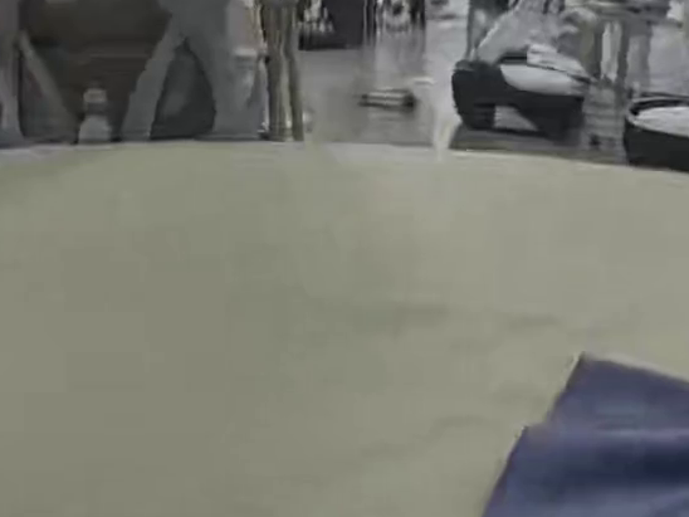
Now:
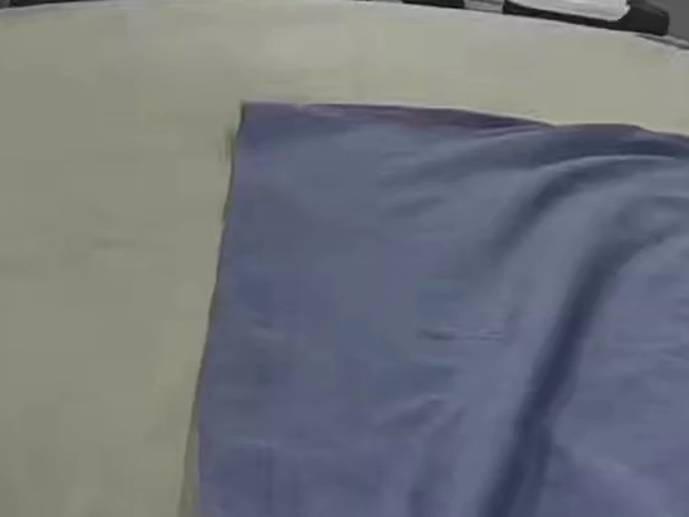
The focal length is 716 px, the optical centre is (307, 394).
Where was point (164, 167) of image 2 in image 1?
[313, 398]
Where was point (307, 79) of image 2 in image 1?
[450, 274]
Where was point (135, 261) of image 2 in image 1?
out of view
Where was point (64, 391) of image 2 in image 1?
out of view
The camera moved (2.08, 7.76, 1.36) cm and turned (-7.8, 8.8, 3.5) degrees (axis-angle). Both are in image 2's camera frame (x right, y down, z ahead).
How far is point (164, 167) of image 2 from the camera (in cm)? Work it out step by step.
Match in image 1: (313, 398)
Lens distortion: too large to triangulate
Depth by eye ≈ 39.0 cm
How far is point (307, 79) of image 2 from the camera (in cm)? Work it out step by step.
Match in image 1: (450, 274)
Lens distortion: too large to triangulate
Depth by eye ≈ 55.3 cm
